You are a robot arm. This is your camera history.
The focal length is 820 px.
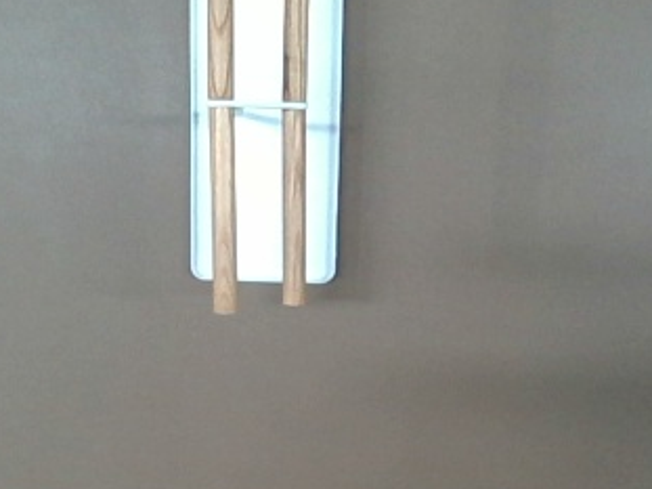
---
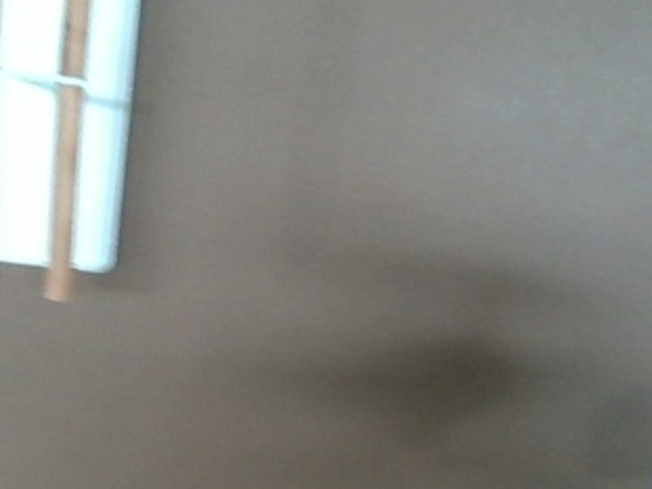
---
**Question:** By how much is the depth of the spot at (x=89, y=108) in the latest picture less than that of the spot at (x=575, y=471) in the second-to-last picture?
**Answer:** 94 mm

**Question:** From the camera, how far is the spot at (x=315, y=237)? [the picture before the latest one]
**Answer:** about 588 mm

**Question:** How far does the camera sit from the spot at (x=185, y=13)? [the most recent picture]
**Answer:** about 543 mm

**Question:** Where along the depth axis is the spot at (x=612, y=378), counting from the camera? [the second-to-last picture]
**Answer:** about 611 mm

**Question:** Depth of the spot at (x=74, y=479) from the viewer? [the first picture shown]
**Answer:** about 624 mm

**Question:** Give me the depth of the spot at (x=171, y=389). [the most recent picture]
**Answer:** about 582 mm

